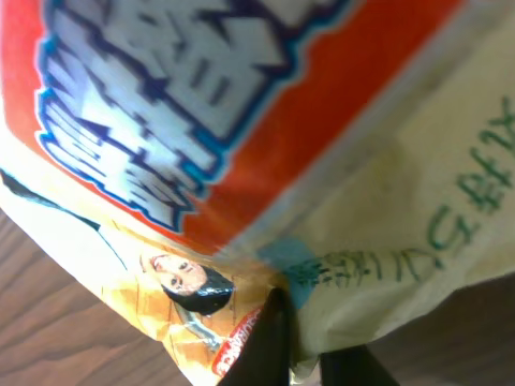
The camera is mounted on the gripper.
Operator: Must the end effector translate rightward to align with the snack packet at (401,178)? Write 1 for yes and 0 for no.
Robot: 1
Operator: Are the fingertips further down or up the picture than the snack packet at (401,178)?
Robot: down
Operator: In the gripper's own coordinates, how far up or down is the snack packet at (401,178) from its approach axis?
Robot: 41 millimeters up
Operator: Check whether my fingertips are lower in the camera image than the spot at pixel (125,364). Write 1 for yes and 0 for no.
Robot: 0
